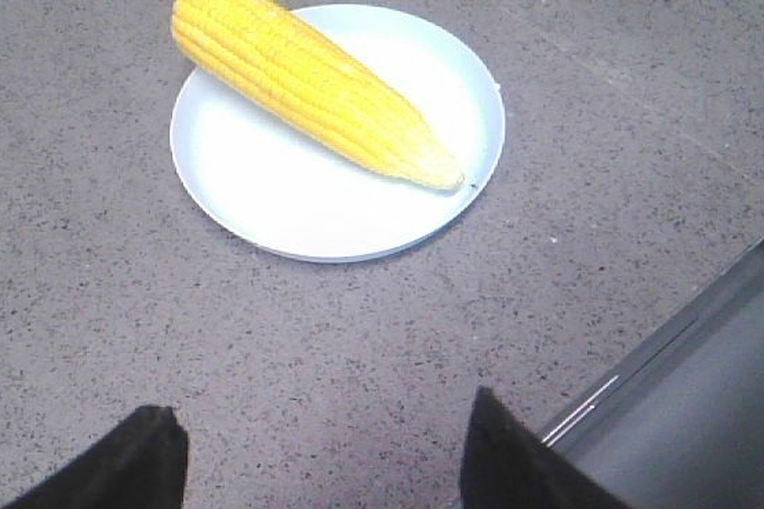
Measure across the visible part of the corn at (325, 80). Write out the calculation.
Physical span: about 4.7 cm
Endpoints: (295, 128), (344, 51)
Span in the image = sqrt((344 - 295)^2 + (128 - 51)^2) = 91 px
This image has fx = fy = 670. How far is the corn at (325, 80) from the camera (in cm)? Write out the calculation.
Depth = focal length * physical span / span in the image = 670 * 4.7 / 91 = 34.6 cm
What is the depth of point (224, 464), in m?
0.302
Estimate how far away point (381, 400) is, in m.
0.312
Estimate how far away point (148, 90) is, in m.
0.419
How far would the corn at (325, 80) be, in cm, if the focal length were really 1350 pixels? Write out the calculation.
Depth = focal length * physical span / span in the image = 1350 * 4.7 / 91 = 69.7 cm
